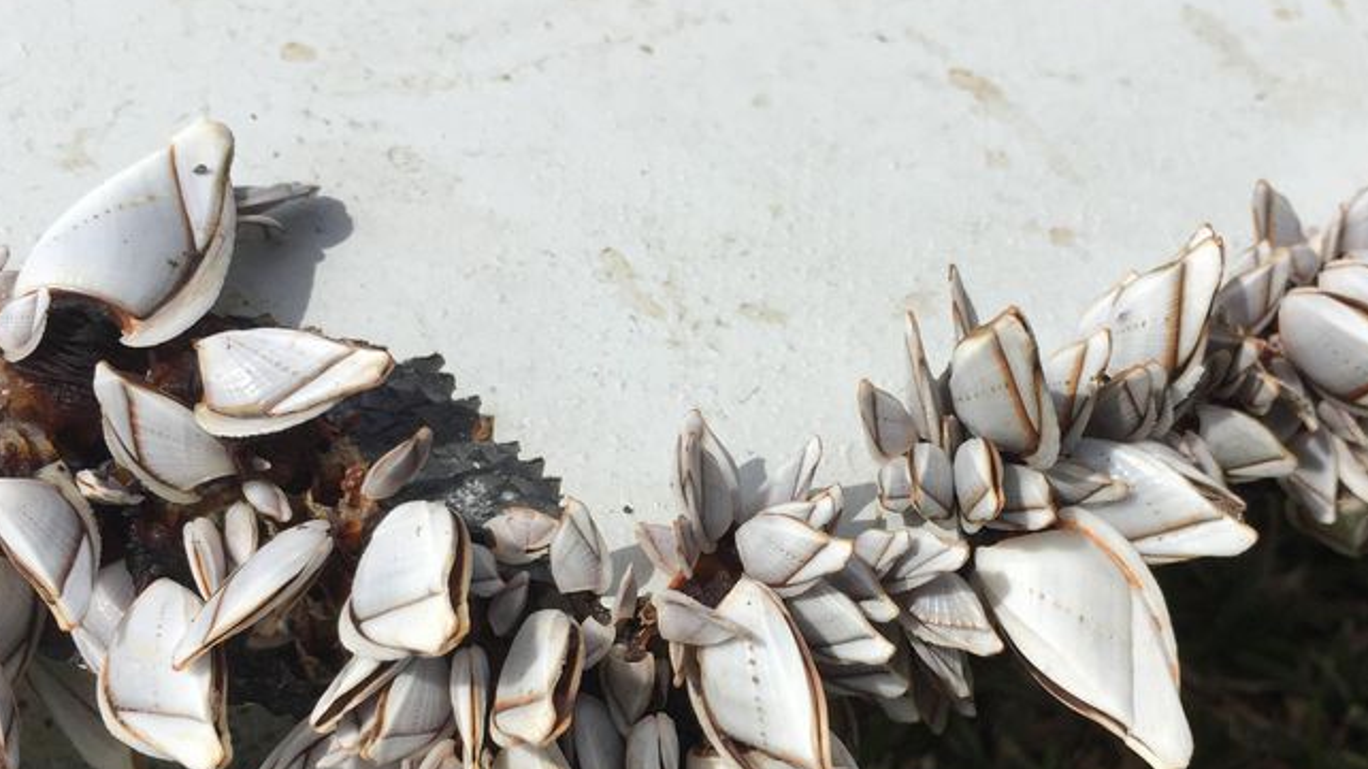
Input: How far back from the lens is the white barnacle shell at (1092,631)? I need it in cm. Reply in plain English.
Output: Roughly 31.8 cm from the viewpoint.
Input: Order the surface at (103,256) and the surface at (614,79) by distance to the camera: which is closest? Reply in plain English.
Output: The nearer one is the surface at (103,256).
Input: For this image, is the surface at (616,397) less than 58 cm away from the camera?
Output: Yes
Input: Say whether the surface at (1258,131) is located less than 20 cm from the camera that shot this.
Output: No
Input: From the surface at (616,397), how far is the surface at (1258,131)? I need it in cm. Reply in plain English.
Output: My estimate is 10.3 cm.
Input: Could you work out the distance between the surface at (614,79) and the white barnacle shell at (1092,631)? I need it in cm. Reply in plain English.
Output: Straight line: 10.5 cm.
